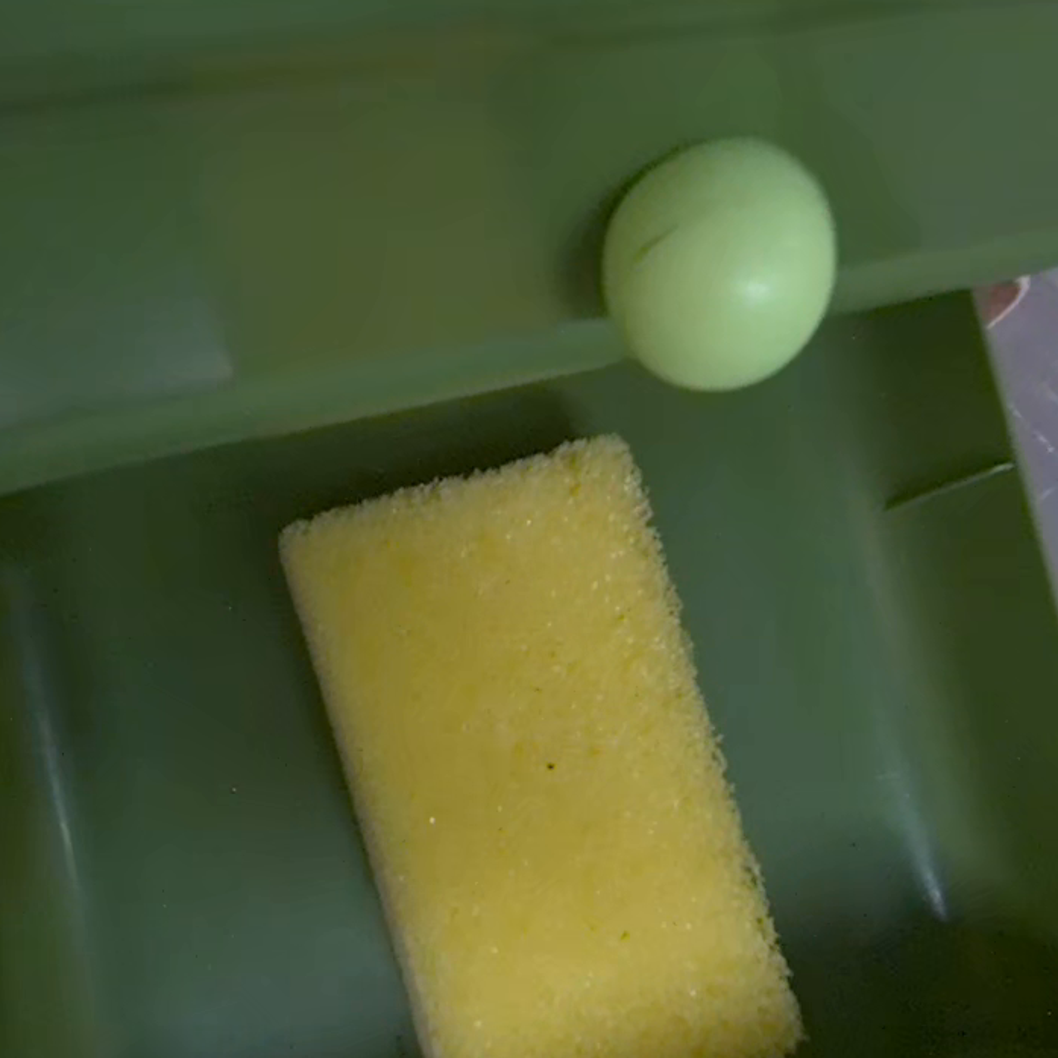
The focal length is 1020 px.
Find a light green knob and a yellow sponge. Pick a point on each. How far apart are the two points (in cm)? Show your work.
Light green knob: pixel (721, 240), depth ≈ 9.7 cm
Yellow sponge: pixel (478, 595), depth ≈ 18.5 cm
Difference in the image plane ≈ 4.0 cm
Depth difference = 18.5 - 9.7 = 8.8 cm
Straight-line distance = sqrt(difference in the image plane^2 + depth difference^2) = sqrt(4.0^2 + 8.8^2) = 9.7 cm
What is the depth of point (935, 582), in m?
0.212
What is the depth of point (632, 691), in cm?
18.7
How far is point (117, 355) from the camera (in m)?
0.100
